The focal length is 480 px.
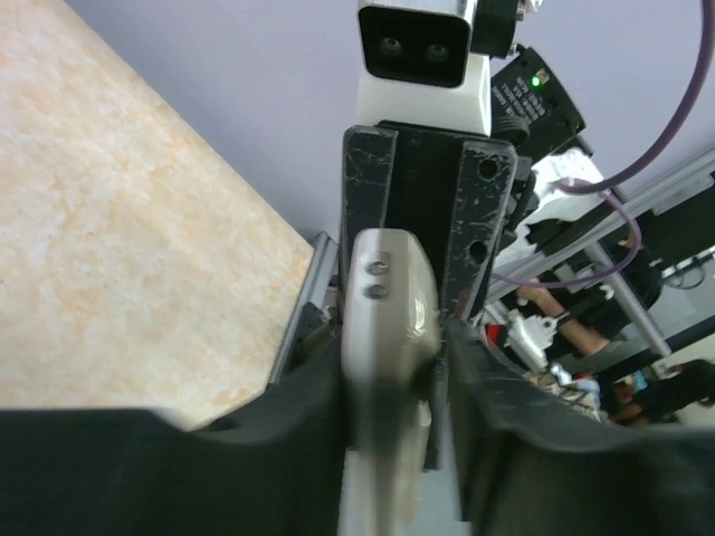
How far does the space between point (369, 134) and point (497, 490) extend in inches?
5.59

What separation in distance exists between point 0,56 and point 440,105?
57.4cm

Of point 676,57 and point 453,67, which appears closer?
point 453,67

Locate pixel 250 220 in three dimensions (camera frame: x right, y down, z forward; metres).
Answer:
(-0.161, -0.073, 0.760)

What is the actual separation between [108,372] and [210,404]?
105 millimetres

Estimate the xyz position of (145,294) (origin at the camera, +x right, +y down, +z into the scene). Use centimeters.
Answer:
(-21.9, 2.7, 52.6)

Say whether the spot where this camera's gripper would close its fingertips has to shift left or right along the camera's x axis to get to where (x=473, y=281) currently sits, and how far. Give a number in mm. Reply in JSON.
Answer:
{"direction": "right", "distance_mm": 30}

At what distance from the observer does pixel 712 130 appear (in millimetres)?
740

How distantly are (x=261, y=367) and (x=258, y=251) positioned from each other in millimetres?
196

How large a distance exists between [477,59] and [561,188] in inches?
10.56

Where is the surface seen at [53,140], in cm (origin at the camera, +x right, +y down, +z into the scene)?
(-32.3, -13.7, 54.6)

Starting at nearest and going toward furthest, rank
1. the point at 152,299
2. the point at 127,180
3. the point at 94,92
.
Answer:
the point at 152,299 → the point at 127,180 → the point at 94,92

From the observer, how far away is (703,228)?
2.808 ft

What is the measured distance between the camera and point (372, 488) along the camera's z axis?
0.389 ft

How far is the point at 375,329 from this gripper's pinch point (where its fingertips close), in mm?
39

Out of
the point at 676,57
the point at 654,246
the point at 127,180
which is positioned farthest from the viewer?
the point at 654,246

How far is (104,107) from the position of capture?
64.2 cm

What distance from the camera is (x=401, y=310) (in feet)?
0.372

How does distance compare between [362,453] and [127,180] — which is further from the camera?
[127,180]

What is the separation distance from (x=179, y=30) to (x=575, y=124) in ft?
2.284

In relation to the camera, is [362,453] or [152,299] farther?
[152,299]

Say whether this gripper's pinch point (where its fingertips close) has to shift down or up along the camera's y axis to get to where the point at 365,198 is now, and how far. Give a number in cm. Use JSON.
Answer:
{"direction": "up", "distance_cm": 4.7}

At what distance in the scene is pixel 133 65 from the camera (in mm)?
790

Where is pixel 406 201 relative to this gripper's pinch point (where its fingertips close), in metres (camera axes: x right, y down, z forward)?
(0.005, -0.046, 0.046)

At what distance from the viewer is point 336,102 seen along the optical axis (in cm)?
78.9

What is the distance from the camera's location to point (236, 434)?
0.226ft

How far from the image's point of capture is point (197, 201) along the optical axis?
68.0 centimetres
